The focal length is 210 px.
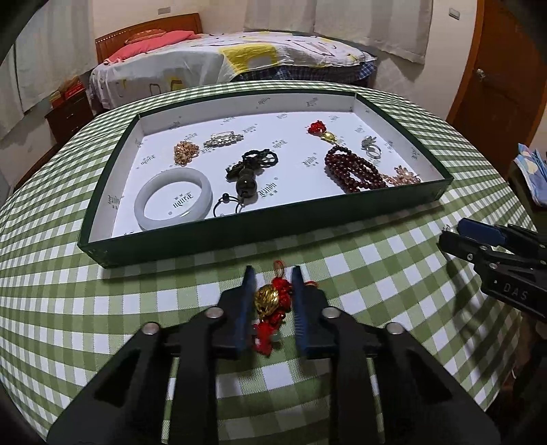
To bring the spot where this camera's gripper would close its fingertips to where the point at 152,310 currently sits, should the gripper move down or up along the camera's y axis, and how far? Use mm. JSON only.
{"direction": "down", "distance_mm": 22}

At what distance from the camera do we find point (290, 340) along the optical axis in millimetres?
105

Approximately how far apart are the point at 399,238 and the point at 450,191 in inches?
5.43

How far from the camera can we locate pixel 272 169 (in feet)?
0.624

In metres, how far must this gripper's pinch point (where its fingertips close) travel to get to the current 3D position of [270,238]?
0.027

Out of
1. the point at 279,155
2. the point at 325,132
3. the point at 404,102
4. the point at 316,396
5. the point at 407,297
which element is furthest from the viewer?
the point at 404,102

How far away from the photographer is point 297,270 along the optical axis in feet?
0.379

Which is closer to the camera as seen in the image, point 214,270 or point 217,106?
point 214,270

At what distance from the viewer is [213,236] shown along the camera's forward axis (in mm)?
123

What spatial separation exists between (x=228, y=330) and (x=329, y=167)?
158 mm

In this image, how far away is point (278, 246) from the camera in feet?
0.469

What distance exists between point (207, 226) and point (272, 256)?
0.049 metres

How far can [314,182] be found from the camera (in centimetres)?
18.2

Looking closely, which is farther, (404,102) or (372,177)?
(404,102)

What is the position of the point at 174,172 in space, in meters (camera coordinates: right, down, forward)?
(-0.090, -0.045, 0.173)

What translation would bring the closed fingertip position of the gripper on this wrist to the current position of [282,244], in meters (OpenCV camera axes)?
(0.006, -0.019, 0.014)

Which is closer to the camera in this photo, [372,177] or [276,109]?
[372,177]

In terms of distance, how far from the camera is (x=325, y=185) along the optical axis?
0.180 m

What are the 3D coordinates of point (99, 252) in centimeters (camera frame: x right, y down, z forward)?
(-11.4, 2.0, 10.3)

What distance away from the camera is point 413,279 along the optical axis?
0.419ft

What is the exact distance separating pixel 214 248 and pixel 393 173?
7.62 inches

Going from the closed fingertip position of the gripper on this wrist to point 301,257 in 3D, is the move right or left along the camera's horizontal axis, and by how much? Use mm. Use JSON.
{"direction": "right", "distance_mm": 19}

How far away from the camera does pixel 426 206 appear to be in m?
0.175

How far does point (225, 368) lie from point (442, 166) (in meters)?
0.258

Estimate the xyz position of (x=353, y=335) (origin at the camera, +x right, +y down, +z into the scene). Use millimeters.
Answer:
(29, 41, 64)

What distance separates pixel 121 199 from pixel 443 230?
1.025 feet

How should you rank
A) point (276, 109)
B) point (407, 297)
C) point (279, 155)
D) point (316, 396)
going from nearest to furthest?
point (316, 396) < point (407, 297) < point (279, 155) < point (276, 109)
